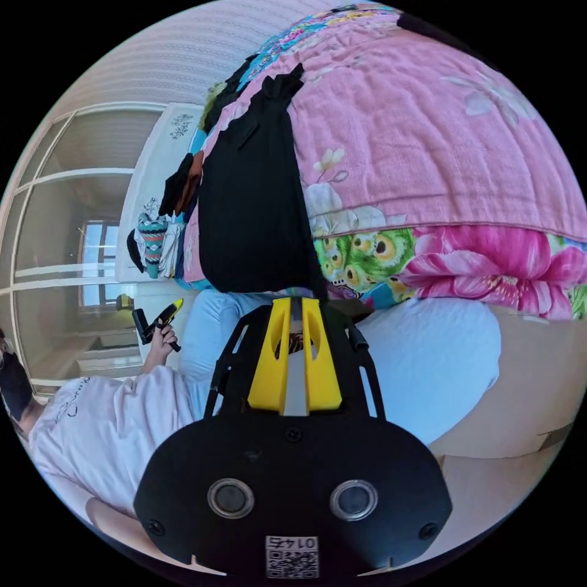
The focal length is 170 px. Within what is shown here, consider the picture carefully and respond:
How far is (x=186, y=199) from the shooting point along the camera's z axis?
84.7cm

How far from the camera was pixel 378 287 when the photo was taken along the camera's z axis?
0.758 feet

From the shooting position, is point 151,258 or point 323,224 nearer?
point 323,224

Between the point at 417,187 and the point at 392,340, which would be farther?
the point at 392,340

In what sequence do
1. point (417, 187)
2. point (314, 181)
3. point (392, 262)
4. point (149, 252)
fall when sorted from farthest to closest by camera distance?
point (149, 252) → point (314, 181) → point (392, 262) → point (417, 187)

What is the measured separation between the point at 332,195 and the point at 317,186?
3.3cm

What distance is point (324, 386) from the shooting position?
6.4 cm

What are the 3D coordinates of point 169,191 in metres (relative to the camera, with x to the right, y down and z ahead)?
(-0.734, -0.630, 0.730)

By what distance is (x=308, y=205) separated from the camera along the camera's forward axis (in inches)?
9.81

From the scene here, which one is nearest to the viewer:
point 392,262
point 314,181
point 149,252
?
point 392,262

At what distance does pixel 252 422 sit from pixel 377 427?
0.042 metres

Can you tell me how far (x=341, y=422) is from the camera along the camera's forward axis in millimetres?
46

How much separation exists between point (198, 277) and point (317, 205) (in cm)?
81.6

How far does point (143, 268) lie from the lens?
3.248ft

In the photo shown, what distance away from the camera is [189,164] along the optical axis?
2.427 ft

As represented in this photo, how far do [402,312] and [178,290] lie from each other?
189.1 centimetres

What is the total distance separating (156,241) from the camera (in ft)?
2.975

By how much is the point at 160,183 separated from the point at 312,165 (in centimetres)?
201.2

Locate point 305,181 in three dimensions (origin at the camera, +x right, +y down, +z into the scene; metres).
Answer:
(0.019, -0.192, 0.242)

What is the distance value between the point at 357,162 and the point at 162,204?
1143 millimetres

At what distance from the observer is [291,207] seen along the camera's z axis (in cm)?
26.9

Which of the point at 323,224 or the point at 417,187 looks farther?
the point at 323,224

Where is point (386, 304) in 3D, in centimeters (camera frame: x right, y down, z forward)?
(15.4, 1.0, 25.8)
